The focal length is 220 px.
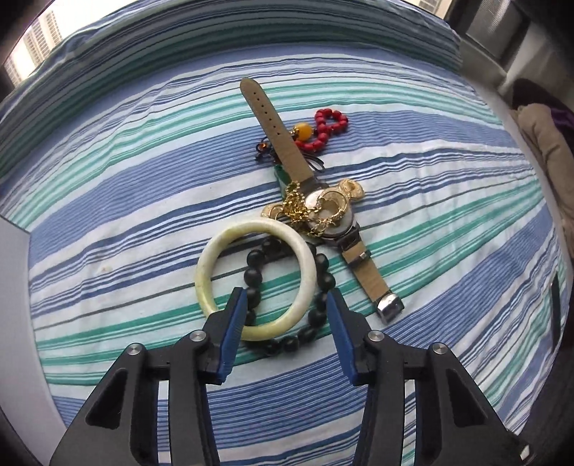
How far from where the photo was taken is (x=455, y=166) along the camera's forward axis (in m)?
0.20

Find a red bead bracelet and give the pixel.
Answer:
(330, 125)

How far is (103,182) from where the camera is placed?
0.16m

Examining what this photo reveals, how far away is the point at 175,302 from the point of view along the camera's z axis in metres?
0.13

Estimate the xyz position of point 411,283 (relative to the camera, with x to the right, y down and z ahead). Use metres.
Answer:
(0.098, 0.036, 0.149)

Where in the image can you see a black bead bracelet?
(324, 280)

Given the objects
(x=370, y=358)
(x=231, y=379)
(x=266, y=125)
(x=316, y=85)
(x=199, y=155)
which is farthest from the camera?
(x=316, y=85)

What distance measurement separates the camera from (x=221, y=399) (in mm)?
115

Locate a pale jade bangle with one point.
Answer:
(204, 265)

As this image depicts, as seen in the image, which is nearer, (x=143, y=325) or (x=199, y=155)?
(x=143, y=325)

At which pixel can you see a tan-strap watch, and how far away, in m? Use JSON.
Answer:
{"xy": [283, 143], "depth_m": 0.155}

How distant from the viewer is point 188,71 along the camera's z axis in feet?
0.72

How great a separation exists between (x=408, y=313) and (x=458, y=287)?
0.06 metres

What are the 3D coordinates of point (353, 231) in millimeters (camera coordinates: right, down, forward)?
(49, -3, 151)

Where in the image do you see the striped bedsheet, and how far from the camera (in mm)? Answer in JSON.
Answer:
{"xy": [107, 200], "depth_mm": 153}

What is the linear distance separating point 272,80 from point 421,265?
251 mm

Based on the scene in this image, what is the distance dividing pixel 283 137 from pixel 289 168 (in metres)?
0.03

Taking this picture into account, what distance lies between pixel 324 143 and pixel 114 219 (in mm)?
196

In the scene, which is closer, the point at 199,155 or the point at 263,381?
the point at 263,381

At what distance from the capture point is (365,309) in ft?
0.47

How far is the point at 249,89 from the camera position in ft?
0.47

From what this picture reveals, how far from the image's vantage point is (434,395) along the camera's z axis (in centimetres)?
4.5

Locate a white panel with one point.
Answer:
(14,322)
